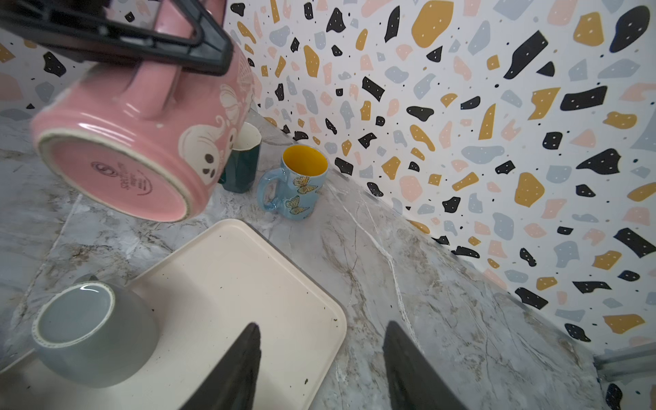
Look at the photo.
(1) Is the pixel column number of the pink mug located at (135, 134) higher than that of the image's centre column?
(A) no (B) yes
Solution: (A)
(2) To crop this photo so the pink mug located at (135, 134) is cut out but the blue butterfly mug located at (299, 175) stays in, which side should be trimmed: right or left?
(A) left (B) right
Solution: (A)
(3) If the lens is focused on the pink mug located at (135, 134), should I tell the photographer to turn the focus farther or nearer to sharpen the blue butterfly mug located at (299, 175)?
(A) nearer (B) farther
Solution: (B)
